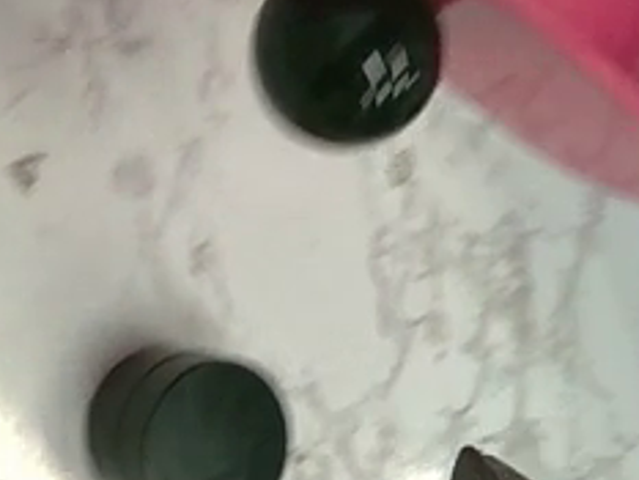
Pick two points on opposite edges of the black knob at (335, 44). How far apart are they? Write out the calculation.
Actual span ≈ 3.0 cm
Endpoints: (261, 7), (433, 93)
Span in the image = √((433 − 261)² + (93 − 7)²) = 192 px
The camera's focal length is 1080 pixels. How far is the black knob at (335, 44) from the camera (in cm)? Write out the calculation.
Depth = focal length × actual span / span in the image = 1080 × 3.0 / 192 = 16.9 cm
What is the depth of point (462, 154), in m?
0.356
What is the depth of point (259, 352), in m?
0.317
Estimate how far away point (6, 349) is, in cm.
27.3
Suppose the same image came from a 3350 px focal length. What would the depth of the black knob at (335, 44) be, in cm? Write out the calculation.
Depth = focal length × actual span / span in the image = 3350 × 3.0 / 192 = 52.3 cm
